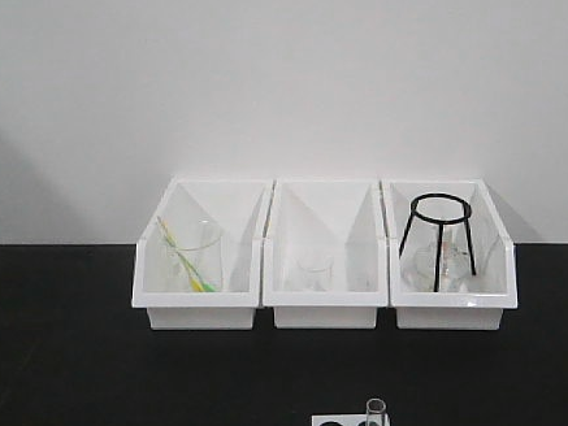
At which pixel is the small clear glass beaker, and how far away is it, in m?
(316, 266), 0.932 m
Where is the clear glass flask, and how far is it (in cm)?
(454, 252), 87.7 cm
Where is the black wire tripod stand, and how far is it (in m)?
(462, 220), 0.972 m
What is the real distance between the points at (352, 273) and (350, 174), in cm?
14.8
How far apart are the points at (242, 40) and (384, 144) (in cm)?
25.2
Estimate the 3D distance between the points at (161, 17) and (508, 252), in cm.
55.4
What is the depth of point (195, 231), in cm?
97.4
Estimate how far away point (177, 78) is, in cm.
89.8
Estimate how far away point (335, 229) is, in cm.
98.7
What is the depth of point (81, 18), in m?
0.877
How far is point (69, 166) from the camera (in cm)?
96.6
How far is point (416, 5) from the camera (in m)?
0.860
